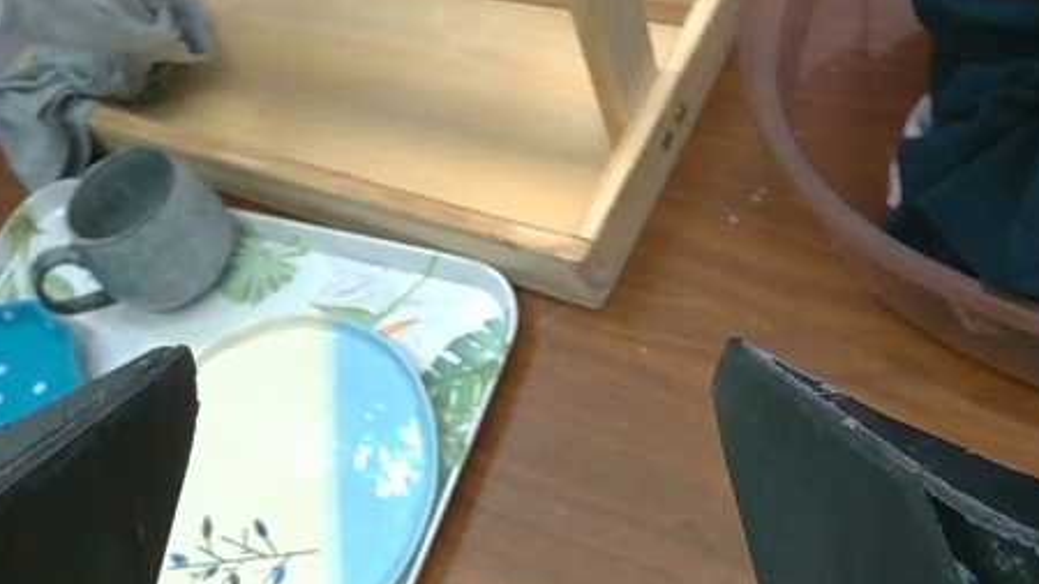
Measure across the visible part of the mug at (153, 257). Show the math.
True span ≈ 10.5 cm
Opposite edges: (67, 208), (209, 289)
Span in pixels = √((209 − 67)² + (289 − 208)²) = 163 px
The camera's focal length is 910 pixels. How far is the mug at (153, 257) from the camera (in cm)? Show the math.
Distance from the camera = focal length × true span / span in pixels = 910 × 10.5 / 163 = 58.6 cm
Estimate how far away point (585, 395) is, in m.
0.51
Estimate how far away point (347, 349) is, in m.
0.56
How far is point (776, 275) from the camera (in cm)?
51.0
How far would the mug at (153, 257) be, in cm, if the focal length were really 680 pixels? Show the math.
Distance from the camera = focal length × true span / span in pixels = 680 × 10.5 / 163 = 43.8 cm
